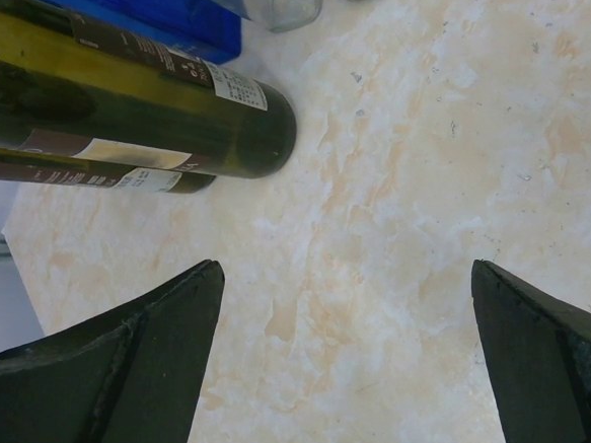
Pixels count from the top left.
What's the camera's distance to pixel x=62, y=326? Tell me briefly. It's roughly 571 mm from the lens.
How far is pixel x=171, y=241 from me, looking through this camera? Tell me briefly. About 432 mm from the camera.
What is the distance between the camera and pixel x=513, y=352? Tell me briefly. Somewhere near 106 mm.
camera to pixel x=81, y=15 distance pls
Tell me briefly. It's 223 mm away.
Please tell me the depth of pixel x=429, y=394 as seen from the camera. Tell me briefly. It's 262 mm away.
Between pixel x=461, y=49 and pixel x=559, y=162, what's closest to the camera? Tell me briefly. Pixel x=559, y=162 is nearer.
